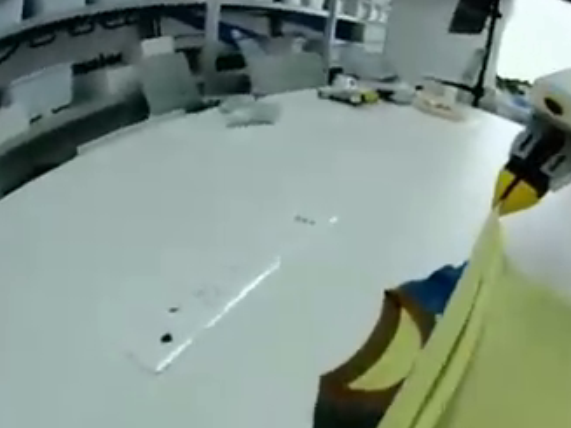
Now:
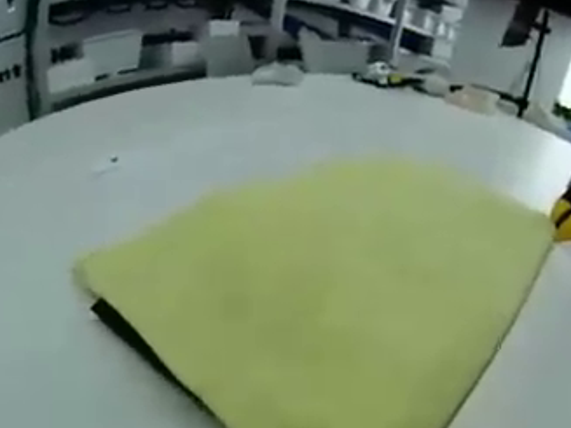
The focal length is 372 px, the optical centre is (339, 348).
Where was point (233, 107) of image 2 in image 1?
[239, 186]
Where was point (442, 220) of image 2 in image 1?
[561, 392]
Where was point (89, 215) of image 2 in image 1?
out of view
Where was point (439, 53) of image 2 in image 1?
[371, 38]
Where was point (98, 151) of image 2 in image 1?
[114, 308]
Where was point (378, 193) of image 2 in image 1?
[505, 370]
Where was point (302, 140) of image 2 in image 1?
[369, 260]
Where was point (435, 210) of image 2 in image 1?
[551, 376]
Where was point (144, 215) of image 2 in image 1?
out of view
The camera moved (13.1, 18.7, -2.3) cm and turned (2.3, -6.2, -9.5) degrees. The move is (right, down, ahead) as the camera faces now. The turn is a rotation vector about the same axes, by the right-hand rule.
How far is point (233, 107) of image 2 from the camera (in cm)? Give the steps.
In image 1: (239, 186)
Lens distortion: too large to triangulate
Depth ≈ 51.8 cm
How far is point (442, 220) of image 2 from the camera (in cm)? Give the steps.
In image 1: (561, 392)
Lens distortion: too large to triangulate
Depth ≈ 28.1 cm
